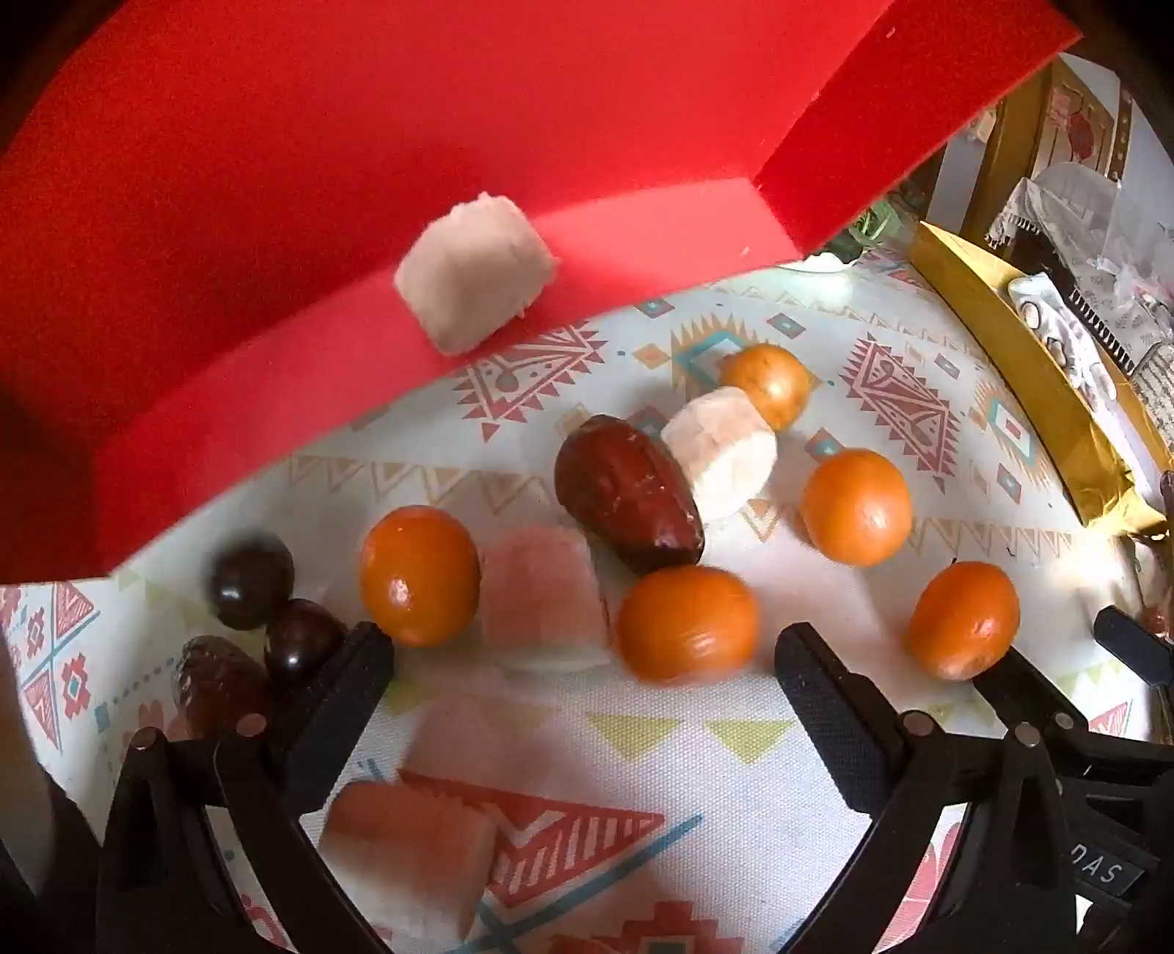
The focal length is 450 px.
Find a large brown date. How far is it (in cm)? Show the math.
Position in the image: (617, 481)
Edges: (567, 437), (700, 555)
Size in the image = sqrt((700 - 567)^2 + (555 - 437)^2) = 178 px
Real size: about 4.5 cm
Distance = focal length * real size / size in the image = 450 * 4.5 / 178 = 11.4 cm
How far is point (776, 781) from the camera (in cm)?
8.7
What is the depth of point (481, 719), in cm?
9.9
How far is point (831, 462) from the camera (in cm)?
11.6
